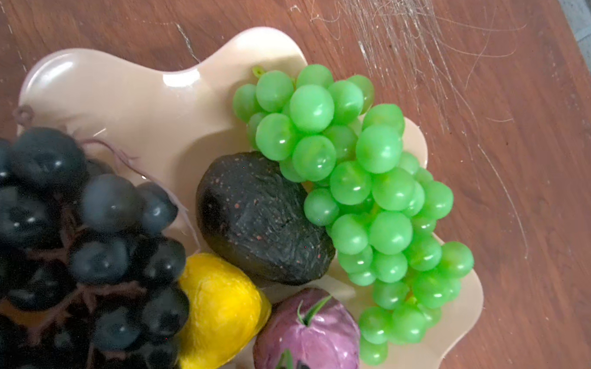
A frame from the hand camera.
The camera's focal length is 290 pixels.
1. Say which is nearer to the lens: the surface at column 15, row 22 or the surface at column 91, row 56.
The surface at column 91, row 56
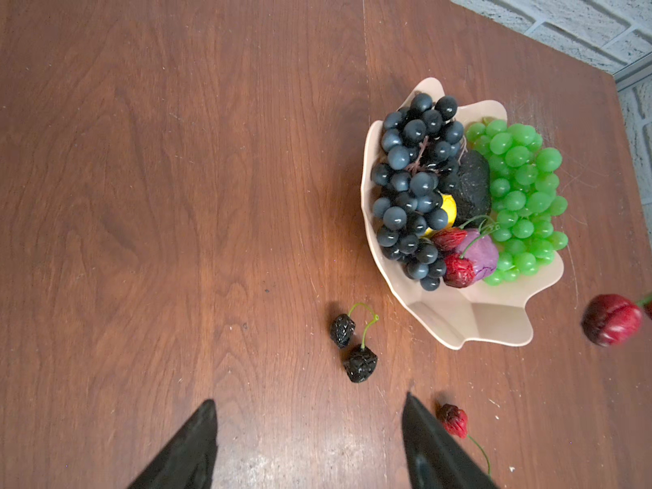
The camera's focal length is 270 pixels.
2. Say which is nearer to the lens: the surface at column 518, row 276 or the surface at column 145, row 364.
The surface at column 145, row 364
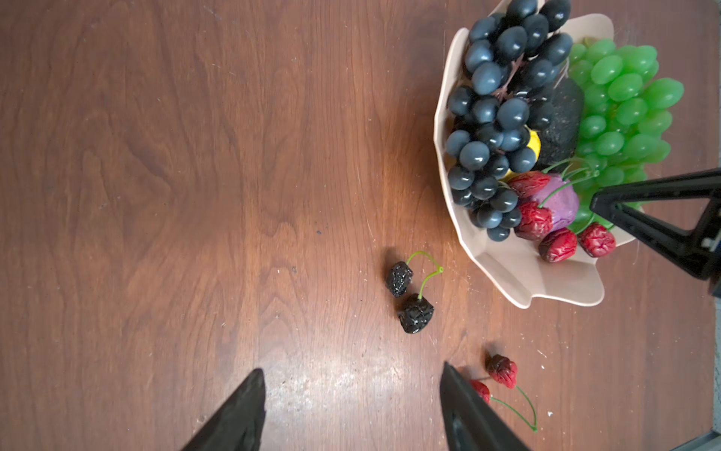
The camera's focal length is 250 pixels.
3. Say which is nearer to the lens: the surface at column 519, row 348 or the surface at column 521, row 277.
The surface at column 521, row 277
